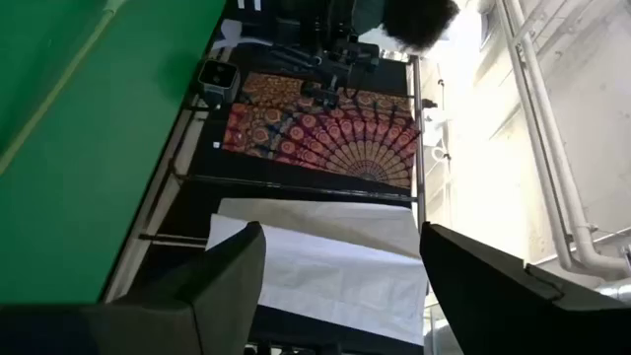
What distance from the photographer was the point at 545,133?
1.869 meters

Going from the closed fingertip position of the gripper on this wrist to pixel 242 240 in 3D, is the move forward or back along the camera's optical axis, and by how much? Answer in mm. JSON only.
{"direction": "back", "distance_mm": 21}

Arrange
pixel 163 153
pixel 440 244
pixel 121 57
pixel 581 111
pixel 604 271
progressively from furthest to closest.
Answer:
pixel 581 111 > pixel 604 271 > pixel 163 153 > pixel 121 57 > pixel 440 244

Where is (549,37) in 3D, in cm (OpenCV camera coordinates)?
(184.9, -113.9, 252.3)

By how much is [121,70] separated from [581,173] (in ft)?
8.490

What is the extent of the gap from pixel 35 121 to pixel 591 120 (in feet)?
8.991

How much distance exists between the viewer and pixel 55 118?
204 mm

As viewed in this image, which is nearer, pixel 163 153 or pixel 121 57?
pixel 121 57

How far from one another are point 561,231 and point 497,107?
176.1 cm

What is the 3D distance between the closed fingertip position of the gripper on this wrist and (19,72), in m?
0.203

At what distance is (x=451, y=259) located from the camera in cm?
8.7

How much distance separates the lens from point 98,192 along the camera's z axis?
0.845 feet

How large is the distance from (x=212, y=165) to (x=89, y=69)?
275 mm

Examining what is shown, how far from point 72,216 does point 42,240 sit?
27mm

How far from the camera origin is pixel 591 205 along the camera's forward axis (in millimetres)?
1927

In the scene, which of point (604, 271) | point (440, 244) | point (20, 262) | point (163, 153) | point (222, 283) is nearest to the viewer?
point (222, 283)

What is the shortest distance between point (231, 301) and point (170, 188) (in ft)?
1.152

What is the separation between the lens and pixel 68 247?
9.27 inches

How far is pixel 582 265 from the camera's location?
151.9cm

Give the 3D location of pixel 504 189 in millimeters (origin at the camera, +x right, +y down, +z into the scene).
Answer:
(1559, 78, 2660)

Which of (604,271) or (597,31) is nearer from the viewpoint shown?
(604,271)

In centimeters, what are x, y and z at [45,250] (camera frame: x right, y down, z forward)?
(-18.6, 4.8, 21.6)

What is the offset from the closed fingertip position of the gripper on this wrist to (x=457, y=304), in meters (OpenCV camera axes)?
(0.027, 0.014, -0.025)

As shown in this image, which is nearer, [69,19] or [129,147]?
[69,19]

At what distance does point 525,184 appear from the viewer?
97.68 inches

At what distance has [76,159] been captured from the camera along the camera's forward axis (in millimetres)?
227

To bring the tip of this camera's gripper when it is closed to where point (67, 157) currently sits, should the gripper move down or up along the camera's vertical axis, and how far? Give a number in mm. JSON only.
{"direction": "up", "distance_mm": 35}
